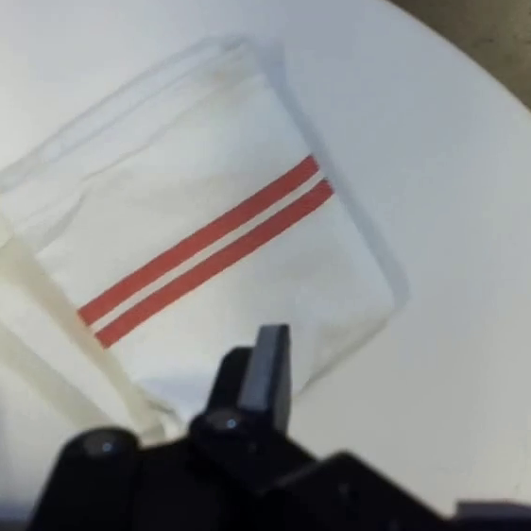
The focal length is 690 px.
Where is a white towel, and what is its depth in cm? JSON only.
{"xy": [179, 241], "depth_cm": 36.6}
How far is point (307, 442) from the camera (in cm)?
40.9
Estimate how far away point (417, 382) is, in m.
0.414
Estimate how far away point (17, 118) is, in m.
0.337
